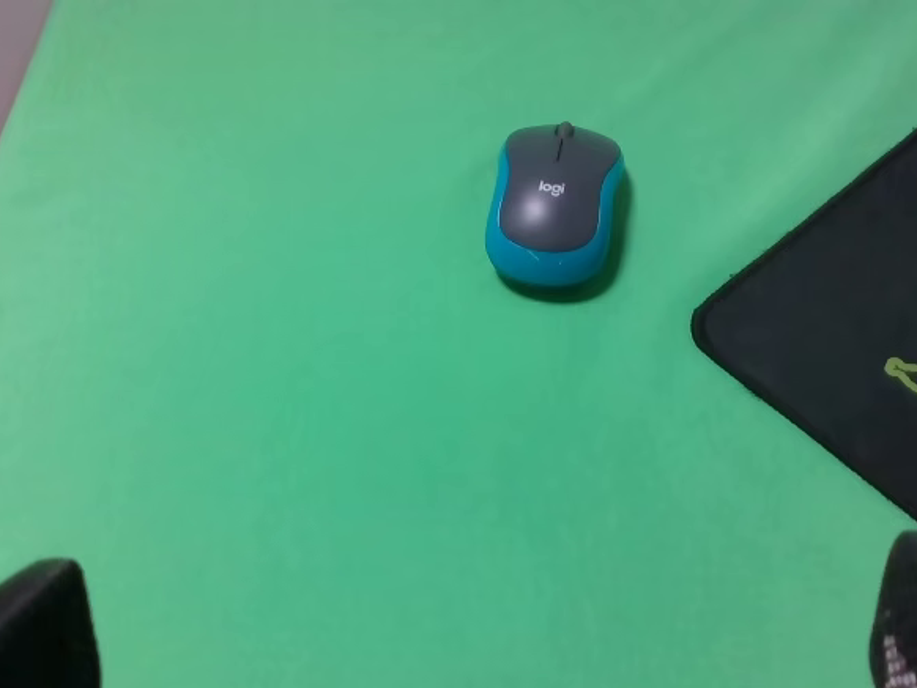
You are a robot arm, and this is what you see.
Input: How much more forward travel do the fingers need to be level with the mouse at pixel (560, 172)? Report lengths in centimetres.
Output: 31.8 centimetres
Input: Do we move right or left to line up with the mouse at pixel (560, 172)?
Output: right
